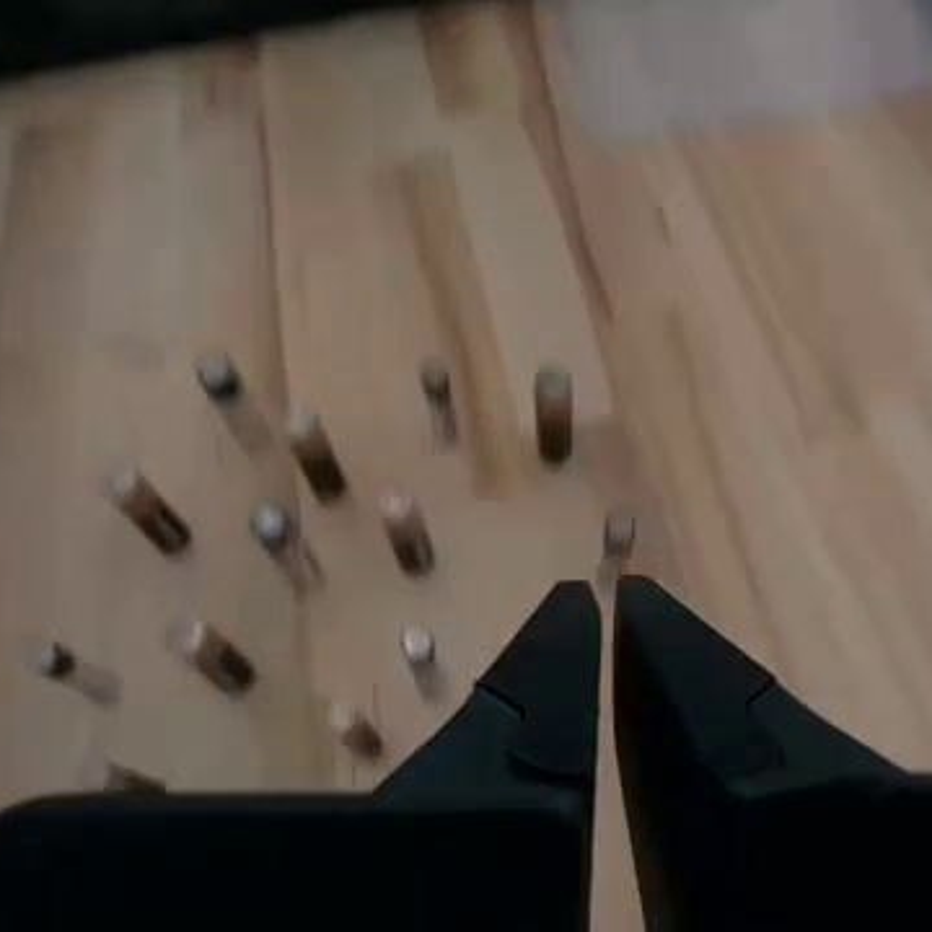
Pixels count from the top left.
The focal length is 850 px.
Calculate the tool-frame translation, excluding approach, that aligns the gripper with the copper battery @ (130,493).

left by 13.8 centimetres and down by 5.2 centimetres

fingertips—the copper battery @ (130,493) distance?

22.5 centimetres

